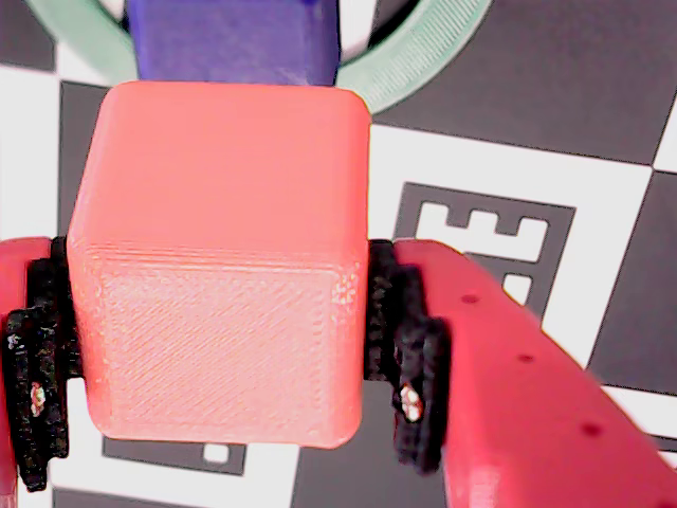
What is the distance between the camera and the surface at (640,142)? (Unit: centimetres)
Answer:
Roughly 12.2 cm from the viewpoint.
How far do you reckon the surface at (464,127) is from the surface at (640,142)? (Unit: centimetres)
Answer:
It's about 3.2 cm.
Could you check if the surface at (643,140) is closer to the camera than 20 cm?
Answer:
yes
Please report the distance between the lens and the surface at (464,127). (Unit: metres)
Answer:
Looks like 0.123 m.
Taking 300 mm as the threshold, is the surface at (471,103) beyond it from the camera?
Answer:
no
